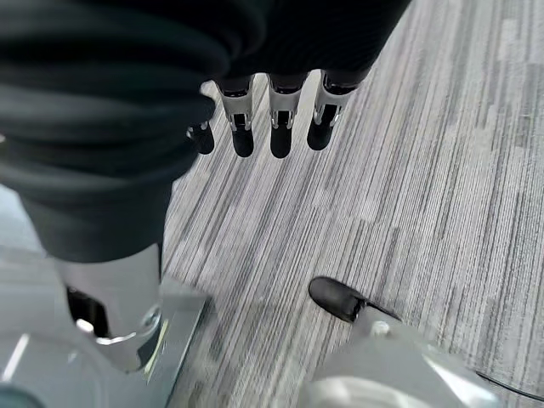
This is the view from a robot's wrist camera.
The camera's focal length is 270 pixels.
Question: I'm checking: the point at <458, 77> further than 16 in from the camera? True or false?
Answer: true

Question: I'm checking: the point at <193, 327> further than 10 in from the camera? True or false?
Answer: true

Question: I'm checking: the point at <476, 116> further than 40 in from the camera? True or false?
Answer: false

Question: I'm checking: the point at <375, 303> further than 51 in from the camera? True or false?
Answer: false

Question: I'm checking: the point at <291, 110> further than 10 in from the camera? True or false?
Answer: false

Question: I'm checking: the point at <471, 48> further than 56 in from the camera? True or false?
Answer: false

